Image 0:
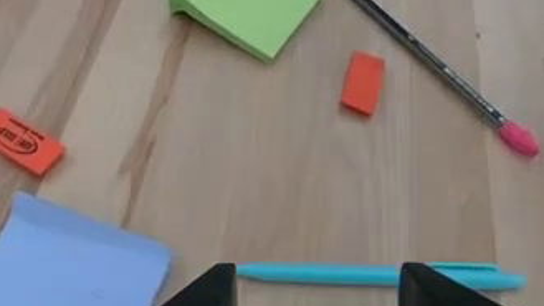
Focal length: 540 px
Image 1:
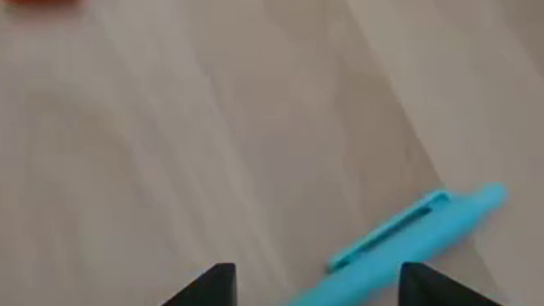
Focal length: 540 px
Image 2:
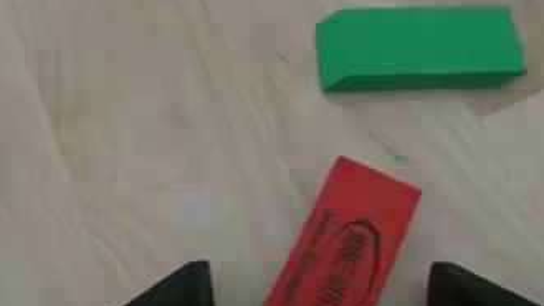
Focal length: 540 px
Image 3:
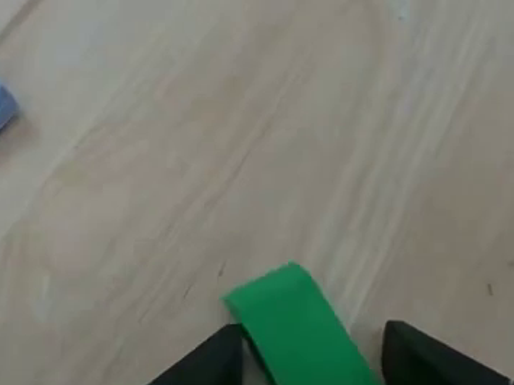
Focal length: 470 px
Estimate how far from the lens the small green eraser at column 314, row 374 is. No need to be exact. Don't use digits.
Ten centimetres.

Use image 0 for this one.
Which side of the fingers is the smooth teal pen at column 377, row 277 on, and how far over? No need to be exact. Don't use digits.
Right: four centimetres.

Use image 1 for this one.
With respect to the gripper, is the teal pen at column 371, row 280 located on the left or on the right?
Right.

